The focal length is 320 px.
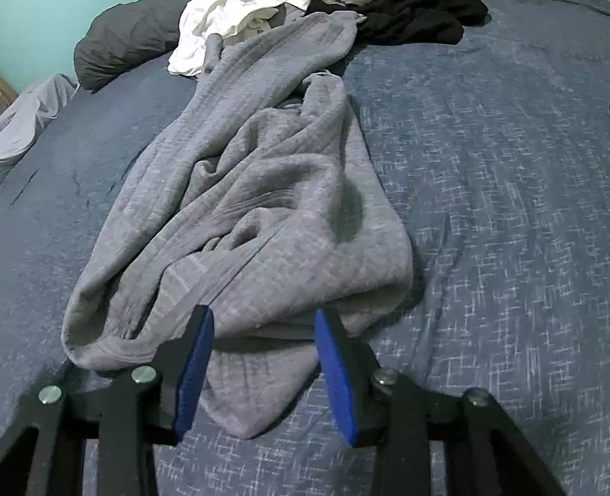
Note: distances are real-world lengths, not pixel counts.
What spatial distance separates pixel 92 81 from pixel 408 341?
1.242 m

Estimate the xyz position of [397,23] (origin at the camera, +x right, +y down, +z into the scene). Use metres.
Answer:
(0.172, -0.377, 0.435)

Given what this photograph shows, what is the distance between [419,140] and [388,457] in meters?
0.320

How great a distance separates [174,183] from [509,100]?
0.403 metres

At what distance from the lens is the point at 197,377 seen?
79 mm

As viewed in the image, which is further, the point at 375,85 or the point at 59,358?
the point at 375,85

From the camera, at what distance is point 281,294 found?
184 mm

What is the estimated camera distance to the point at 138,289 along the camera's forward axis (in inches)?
10.86

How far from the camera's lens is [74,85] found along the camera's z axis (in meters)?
1.078

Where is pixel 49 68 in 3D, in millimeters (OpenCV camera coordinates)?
(-1343, -964, 1096)

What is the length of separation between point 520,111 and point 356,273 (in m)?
0.301

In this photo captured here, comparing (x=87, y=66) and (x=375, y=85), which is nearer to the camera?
(x=375, y=85)

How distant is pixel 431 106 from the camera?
33.7cm

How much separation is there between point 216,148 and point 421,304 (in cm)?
24.7

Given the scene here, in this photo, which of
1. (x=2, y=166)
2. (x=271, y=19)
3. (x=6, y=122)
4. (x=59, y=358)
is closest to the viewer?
(x=59, y=358)

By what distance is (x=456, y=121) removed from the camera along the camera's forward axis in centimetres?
31.1

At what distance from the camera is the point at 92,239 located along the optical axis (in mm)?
384

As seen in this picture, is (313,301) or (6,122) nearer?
(313,301)

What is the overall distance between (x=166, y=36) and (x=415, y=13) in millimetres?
732

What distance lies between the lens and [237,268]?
0.205 metres

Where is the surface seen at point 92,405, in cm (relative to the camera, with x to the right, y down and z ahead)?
(-5.0, 4.0, 5.9)

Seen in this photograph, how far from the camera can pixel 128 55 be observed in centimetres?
79.1

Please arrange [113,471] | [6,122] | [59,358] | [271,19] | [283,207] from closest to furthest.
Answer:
[113,471] → [283,207] → [59,358] → [271,19] → [6,122]
